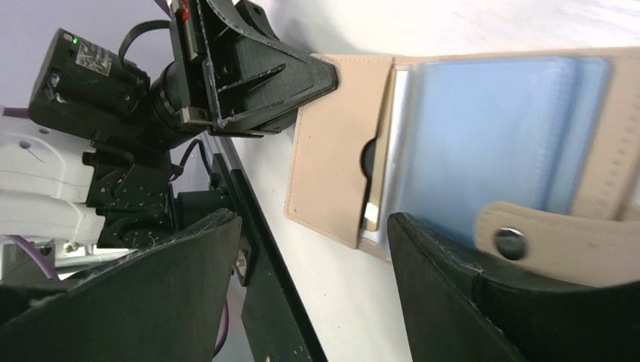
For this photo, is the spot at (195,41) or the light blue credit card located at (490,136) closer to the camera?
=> the light blue credit card located at (490,136)
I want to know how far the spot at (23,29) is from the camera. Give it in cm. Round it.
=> 45 centimetres
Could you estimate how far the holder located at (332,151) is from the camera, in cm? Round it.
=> 18 centimetres
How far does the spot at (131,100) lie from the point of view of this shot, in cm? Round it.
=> 25 centimetres
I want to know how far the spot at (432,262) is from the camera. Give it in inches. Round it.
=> 4 inches
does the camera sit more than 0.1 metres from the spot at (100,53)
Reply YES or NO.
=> YES
